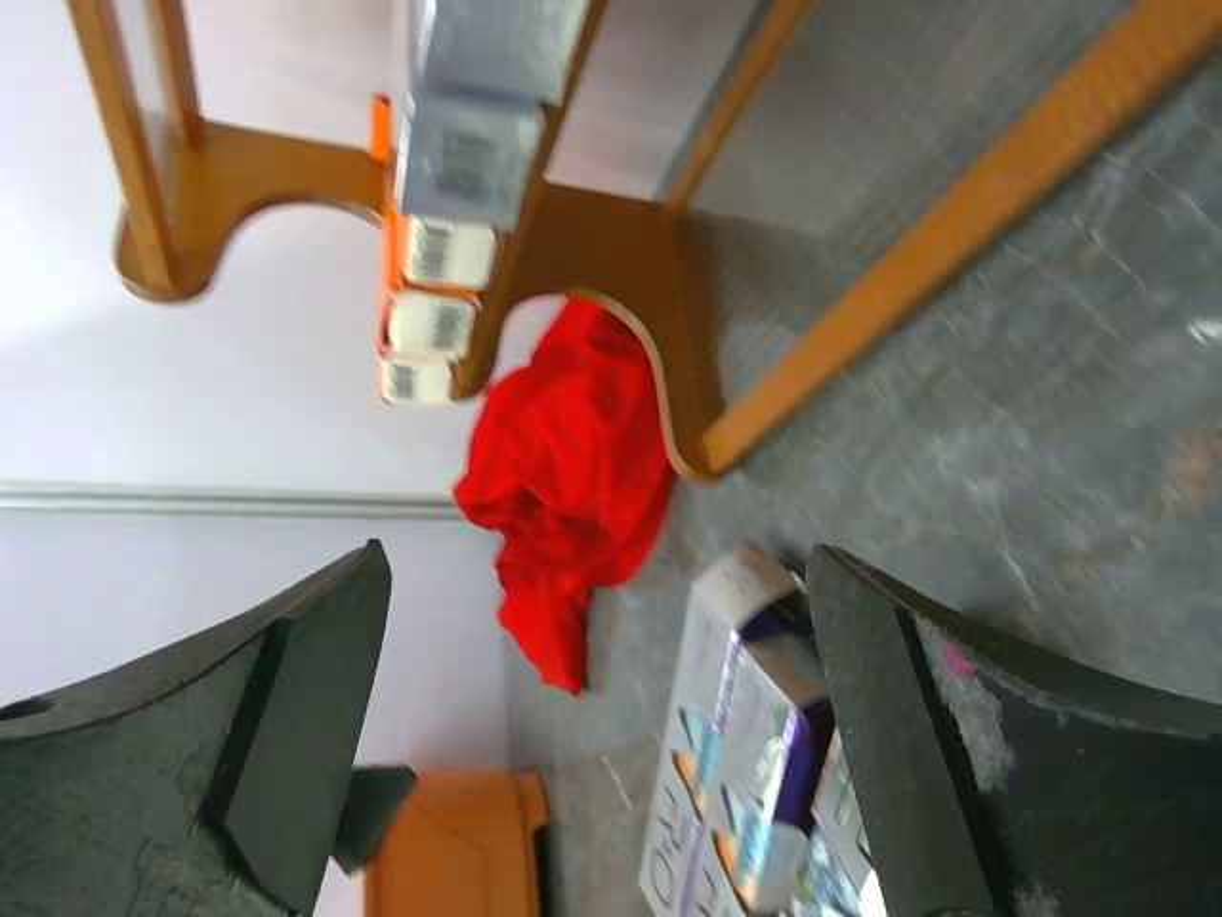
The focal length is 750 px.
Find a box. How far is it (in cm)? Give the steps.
Position in the image: (493, 46)
Endpoints: (409, 51), (573, 51)
Apparent size = 573 − 409 = 164 px
Real size ≈ 4.0 cm
Depth = focal length × real size ÷ apparent size = 750 × 4.0 ÷ 164 = 18.3 cm
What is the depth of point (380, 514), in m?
1.03
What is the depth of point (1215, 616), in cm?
18.9
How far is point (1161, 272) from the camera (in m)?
0.20
